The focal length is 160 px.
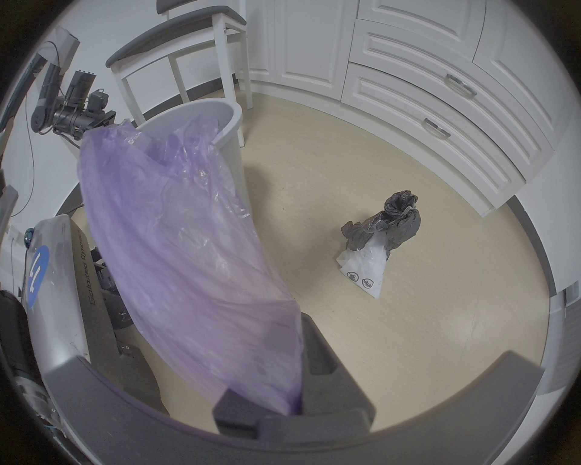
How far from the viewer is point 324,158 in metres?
0.47

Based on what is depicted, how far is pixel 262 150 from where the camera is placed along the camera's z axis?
1.600 ft

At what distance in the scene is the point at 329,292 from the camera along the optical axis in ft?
0.96

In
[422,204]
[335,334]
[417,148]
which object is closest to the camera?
[335,334]

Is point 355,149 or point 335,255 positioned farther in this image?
point 355,149

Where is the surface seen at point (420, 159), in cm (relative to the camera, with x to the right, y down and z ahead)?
(53.3, -30.1, 49.4)

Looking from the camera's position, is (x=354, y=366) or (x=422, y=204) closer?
(x=354, y=366)

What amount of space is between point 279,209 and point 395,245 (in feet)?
0.85

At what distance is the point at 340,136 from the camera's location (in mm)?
547

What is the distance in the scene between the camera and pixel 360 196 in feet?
1.32

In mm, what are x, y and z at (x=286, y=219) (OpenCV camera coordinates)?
(-10, -31, 365)

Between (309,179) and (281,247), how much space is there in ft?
0.71

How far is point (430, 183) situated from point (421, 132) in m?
0.20

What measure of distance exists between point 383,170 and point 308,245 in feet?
1.27

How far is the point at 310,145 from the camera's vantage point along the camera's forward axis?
19.91 inches

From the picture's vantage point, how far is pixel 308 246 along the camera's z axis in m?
0.34

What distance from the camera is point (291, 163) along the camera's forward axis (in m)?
0.46

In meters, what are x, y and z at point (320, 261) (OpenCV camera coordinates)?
(0.062, 0.060, 0.320)

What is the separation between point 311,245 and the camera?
0.34 meters

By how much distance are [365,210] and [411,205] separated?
0.19m

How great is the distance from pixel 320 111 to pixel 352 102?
0.19 meters

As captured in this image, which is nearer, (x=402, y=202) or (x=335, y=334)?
(x=402, y=202)

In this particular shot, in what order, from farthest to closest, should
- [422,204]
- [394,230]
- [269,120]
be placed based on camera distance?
[269,120]
[422,204]
[394,230]
